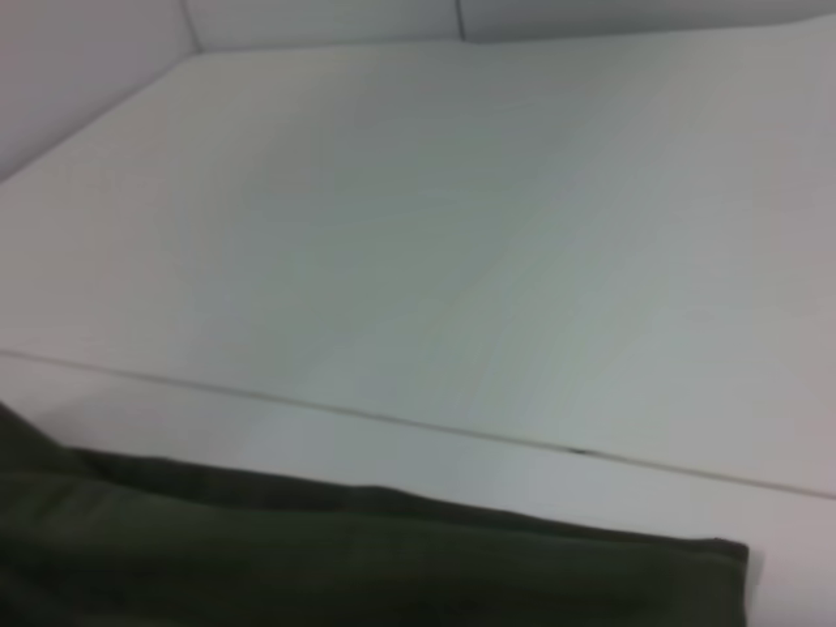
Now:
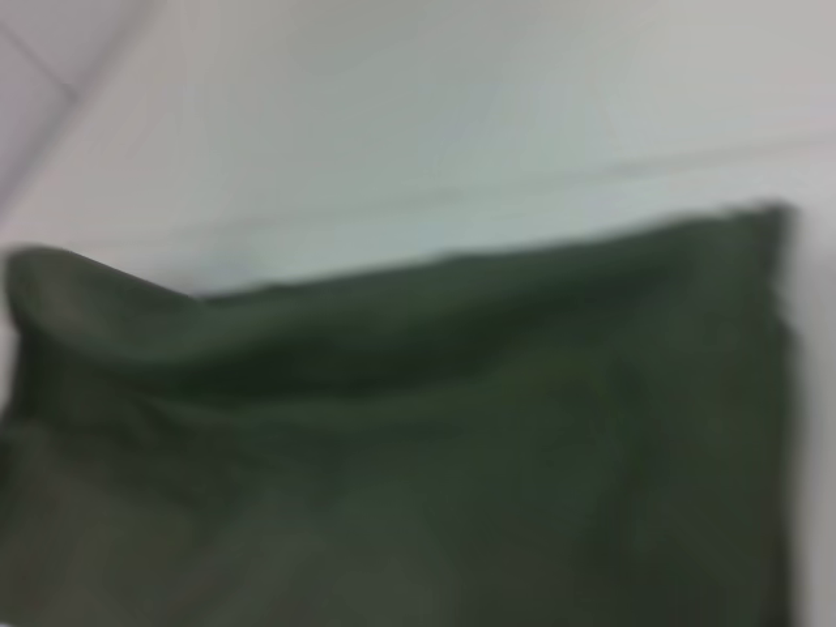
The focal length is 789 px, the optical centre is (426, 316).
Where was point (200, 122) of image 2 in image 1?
[106, 229]
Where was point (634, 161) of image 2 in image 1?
[565, 421]
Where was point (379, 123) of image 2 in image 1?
[305, 294]
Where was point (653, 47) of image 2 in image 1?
[595, 311]
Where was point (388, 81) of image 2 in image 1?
[323, 254]
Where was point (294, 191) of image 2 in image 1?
[194, 337]
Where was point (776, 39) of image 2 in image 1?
[714, 343]
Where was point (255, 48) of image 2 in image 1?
[189, 175]
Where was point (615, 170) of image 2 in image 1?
[545, 425]
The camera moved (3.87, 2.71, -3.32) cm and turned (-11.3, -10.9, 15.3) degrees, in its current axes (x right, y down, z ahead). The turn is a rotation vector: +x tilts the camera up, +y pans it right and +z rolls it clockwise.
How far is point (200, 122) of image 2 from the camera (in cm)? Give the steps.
Same point in image 1: (106, 229)
Lens distortion: small
With the camera's turn undone = (106, 229) rotated by (11.3, 10.9, -15.3) degrees = (231, 145)
Parallax in x = 231 - 200 = 31 px
Pixels from centre = 231 - 426 = -195 px
Depth = (focal length · move right - pixels from centre · move ahead) / parallax = (789 · 3.87 - (-195) · (-3.32)) / 31 = (3053.43 - 647.4) / 31 = 2406.03 / 31 = 77.6 cm
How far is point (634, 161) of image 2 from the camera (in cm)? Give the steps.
Same point in image 1: (565, 421)
Lens distortion: small
With the camera's turn undone = (565, 421) rotated by (11.3, 10.9, -15.3) degrees = (729, 204)
Parallax in x = 729 - 634 = 95 px
Pixels from centre = 729 - 426 = 303 px
Depth = (focal length · move right - pixels from centre · move ahead) / parallax = (789 · 3.87 - 303 · (-3.32)) / 95 = (3053.43 - (-1005.96)) / 95 = 4059.39 / 95 = 42.7 cm
